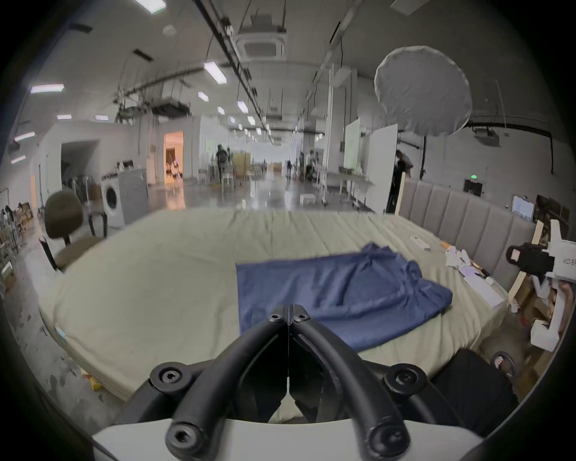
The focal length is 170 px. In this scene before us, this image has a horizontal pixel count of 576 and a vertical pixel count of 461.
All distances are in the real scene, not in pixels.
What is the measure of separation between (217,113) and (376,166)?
7115 mm

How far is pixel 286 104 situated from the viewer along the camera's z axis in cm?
655.9

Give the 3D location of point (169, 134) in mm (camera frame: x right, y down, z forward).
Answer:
(-5071, -4145, 5376)

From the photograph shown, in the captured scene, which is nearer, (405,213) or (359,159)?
(405,213)

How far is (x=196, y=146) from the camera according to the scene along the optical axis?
227.01 inches

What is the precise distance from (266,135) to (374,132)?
515.7 cm

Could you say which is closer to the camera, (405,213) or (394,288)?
(394,288)

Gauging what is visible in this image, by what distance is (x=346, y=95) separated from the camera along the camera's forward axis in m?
4.815

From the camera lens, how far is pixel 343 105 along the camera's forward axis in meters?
4.975

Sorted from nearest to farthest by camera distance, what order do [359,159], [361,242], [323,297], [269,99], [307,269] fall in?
[323,297], [307,269], [361,242], [359,159], [269,99]

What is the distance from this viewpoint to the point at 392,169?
8.155 ft

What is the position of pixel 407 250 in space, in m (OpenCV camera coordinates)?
(0.570, 0.093, 0.684)

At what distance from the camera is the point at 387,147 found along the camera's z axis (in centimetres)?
259.4

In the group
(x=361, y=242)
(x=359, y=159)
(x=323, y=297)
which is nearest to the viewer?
(x=323, y=297)

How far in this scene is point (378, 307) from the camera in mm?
371

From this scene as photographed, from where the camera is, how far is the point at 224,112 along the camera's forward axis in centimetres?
618.5

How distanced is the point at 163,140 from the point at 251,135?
395.7 cm

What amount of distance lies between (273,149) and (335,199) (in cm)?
442.5

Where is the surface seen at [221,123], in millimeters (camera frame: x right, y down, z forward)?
(-3020, -4886, 6408)

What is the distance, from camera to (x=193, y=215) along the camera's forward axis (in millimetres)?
963

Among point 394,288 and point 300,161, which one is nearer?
point 394,288

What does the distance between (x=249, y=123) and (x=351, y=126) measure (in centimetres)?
490.7

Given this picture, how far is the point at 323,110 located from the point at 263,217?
24.593 ft
